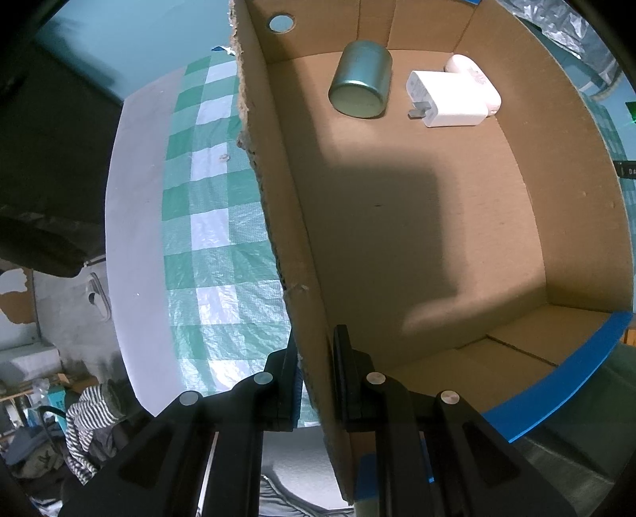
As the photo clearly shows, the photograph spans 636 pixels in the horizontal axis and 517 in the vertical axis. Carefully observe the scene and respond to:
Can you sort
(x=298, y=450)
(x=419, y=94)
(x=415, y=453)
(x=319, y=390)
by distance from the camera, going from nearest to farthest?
(x=415, y=453) < (x=319, y=390) < (x=419, y=94) < (x=298, y=450)

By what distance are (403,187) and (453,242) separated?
0.189 ft

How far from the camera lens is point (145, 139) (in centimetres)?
18.3

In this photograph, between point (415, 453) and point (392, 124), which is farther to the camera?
point (392, 124)

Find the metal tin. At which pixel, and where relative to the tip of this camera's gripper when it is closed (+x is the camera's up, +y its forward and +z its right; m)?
[361,80], offset (0.165, 0.000, 0.031)

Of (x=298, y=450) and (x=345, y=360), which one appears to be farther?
(x=298, y=450)

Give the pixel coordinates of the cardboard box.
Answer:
[456,247]

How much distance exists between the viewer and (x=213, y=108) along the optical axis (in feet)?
0.590

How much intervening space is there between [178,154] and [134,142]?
7.9cm

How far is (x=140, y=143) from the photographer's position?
18.4cm

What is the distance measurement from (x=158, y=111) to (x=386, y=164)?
243 millimetres

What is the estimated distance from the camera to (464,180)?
0.548ft

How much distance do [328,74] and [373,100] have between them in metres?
0.071

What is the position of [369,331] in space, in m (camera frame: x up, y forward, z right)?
(-0.046, 0.169, 0.038)

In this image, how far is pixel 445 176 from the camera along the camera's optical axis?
0.168m

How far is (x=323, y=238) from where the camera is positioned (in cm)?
17.2

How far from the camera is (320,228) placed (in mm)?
172

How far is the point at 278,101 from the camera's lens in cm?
17.5

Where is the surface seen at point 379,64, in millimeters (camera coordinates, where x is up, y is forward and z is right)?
(153, 132, 48)
